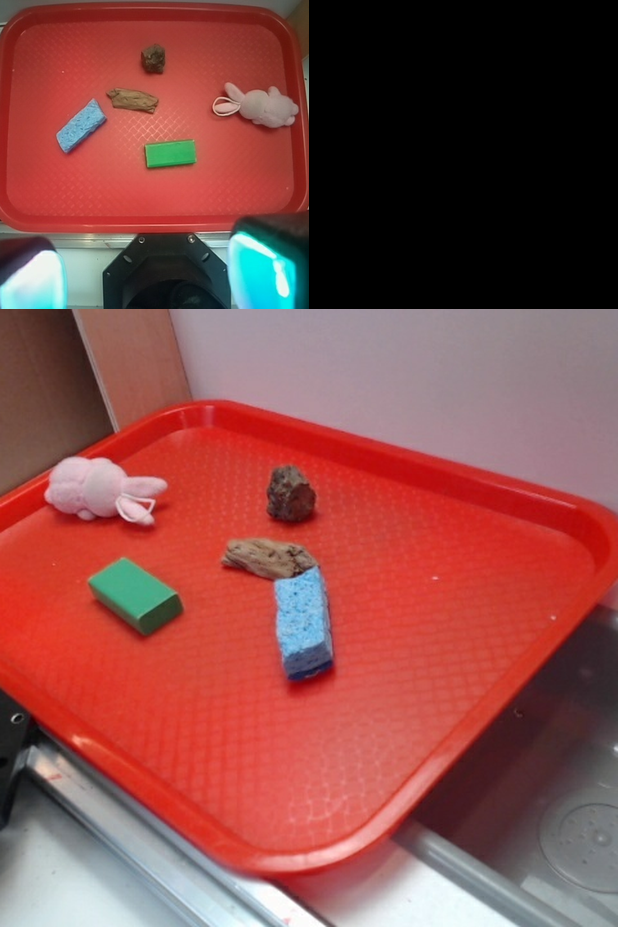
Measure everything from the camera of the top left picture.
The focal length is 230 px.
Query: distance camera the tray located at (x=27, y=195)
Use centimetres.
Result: 28.8 centimetres.
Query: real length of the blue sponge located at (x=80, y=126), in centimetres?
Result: 6.9 centimetres.
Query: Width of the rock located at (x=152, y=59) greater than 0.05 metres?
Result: No.
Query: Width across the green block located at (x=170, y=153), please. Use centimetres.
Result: 3.0 centimetres.
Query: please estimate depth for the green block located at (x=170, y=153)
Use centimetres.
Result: 28.6 centimetres.
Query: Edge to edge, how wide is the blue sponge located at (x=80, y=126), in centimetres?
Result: 3.1 centimetres.
